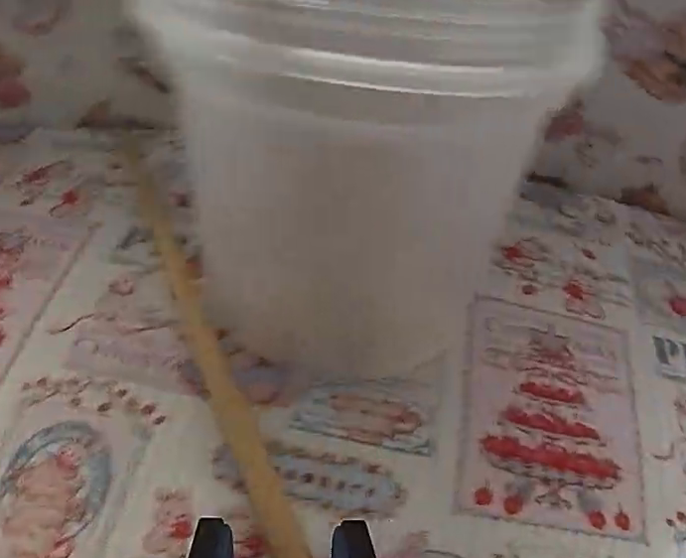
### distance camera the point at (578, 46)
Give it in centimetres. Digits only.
9.7

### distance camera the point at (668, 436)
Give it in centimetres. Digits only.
15.6

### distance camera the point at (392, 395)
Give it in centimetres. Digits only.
15.7

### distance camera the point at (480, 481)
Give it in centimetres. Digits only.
14.1

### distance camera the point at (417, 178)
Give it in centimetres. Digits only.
11.0

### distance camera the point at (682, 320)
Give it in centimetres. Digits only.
19.2

